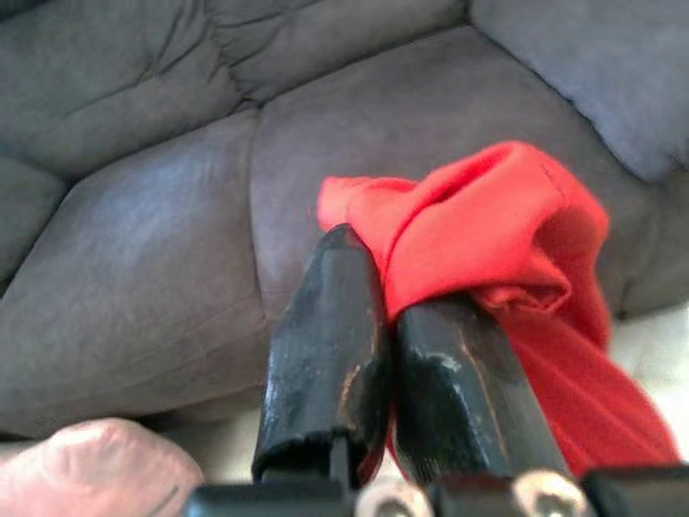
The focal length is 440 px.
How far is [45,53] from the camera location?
836mm

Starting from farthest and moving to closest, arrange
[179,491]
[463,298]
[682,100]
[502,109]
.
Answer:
[179,491]
[502,109]
[682,100]
[463,298]

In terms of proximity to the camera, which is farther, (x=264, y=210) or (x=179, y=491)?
(x=179, y=491)

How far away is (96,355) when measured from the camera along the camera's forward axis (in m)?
0.600

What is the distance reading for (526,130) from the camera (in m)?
0.540

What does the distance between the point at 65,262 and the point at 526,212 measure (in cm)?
77.8

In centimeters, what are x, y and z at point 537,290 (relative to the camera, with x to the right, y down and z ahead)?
(2.9, 0.6, 6.6)

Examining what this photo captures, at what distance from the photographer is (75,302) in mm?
628

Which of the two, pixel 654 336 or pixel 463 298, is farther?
pixel 654 336

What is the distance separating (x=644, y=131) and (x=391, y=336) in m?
0.509

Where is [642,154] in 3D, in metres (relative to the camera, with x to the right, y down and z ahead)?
(0.311, -0.102, 0.451)

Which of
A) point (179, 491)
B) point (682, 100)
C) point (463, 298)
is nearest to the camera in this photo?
point (463, 298)

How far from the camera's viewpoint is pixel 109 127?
0.880 metres

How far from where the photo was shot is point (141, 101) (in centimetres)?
86.1

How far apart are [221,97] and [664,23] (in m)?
0.717

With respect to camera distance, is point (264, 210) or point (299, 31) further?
point (299, 31)

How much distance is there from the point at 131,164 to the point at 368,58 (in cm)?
50.8

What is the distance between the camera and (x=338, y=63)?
32.73 inches

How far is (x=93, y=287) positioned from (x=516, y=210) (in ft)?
2.265

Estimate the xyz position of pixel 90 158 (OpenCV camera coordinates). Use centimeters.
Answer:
(-53.0, -19.7, 91.0)

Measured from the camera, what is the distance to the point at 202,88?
2.812 feet

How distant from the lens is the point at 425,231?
0.213ft
